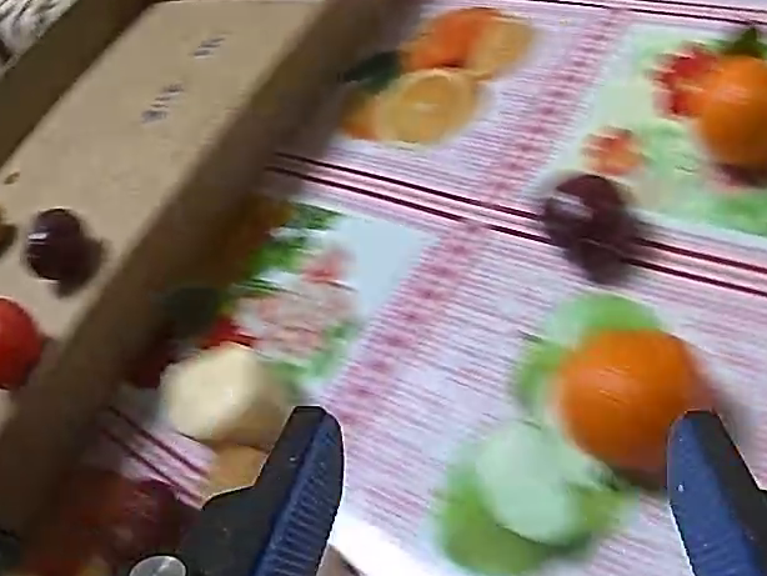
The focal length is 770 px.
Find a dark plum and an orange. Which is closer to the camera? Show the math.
Dark plum: at (587, 218), depth ≈ 21.6 cm
Orange: at (621, 396), depth ≈ 16.7 cm
Comparison: 16.7 < 21.6
Answer: orange
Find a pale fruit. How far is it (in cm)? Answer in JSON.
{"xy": [222, 390], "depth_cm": 19.8}
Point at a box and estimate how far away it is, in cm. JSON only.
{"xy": [66, 366], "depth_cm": 21.1}
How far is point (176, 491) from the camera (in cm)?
20.9
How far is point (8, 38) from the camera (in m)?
1.766
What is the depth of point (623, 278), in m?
0.222
